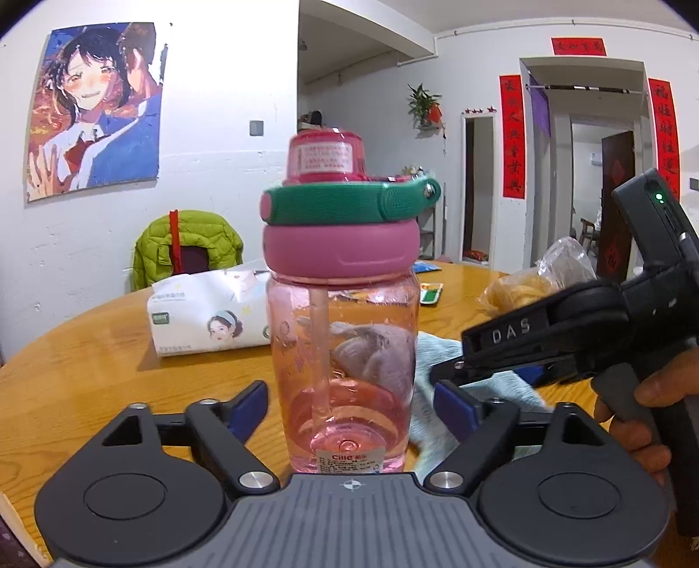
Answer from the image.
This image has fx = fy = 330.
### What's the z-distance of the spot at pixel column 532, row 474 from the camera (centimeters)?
~5.7 centimetres

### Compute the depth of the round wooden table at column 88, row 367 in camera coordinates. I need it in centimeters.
~29.0 centimetres

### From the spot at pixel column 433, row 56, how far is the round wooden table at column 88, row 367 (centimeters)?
~349.4 centimetres

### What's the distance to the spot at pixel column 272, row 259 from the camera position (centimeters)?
~12.8 centimetres

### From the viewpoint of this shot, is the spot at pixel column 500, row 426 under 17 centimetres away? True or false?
true

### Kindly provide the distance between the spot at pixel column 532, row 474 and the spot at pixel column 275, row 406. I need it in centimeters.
~23.1 centimetres

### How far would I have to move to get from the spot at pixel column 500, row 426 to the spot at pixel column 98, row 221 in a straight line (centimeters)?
~163.2 centimetres

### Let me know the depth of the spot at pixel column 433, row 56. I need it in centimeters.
~241.6 centimetres

